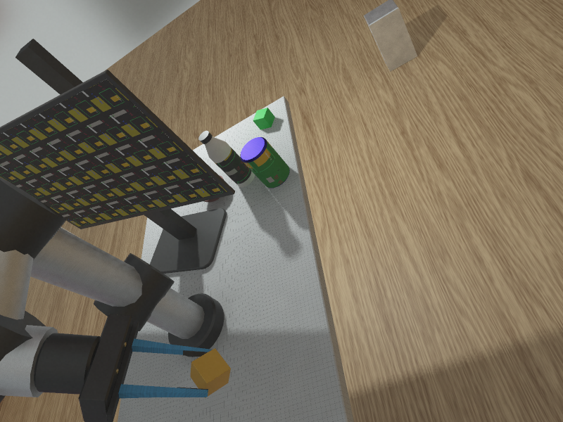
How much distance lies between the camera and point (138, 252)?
9.214ft

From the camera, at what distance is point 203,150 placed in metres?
1.303

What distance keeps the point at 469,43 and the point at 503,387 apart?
5.670 feet

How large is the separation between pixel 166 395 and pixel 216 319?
14.99 inches

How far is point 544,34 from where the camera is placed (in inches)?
78.58

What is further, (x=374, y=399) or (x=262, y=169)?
(x=374, y=399)

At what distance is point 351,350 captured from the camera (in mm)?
1647

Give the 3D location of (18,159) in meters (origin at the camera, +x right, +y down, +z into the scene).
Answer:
(-0.549, -0.108, 0.883)

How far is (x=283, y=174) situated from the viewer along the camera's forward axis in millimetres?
1001

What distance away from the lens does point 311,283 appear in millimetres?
809

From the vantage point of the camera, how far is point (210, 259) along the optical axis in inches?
38.92

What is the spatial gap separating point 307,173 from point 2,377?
6.559 ft

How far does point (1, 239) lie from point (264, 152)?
566 mm

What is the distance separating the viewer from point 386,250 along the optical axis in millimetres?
1808

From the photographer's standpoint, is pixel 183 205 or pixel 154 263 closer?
pixel 183 205

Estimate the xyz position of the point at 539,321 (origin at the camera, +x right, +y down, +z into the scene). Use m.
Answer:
(0.831, 0.357, 1.362)

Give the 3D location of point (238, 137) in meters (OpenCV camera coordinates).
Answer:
(-0.126, -0.215, 1.235)

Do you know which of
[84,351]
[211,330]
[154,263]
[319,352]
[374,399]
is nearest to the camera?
[84,351]

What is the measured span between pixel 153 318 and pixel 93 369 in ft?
1.090

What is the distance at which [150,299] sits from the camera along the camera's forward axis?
2.446 feet

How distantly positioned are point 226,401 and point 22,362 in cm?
41.4

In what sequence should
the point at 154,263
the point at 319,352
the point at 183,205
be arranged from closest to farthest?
the point at 319,352 → the point at 183,205 → the point at 154,263
